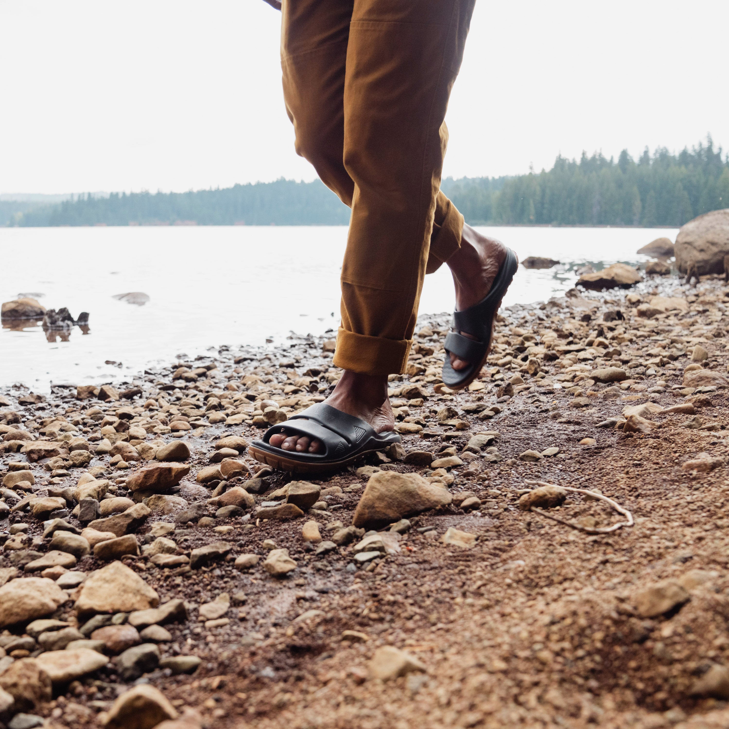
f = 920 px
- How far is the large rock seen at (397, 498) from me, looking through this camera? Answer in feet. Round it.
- 5 feet.
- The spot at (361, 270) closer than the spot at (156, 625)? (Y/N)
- N.
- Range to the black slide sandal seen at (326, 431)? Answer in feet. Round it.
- 6 feet.
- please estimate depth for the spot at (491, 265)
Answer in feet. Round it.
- 6 feet.
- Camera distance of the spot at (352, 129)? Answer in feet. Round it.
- 5 feet.
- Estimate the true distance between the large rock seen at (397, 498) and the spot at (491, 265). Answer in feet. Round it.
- 2 feet.
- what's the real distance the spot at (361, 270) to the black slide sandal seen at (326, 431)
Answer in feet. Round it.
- 1 foot.
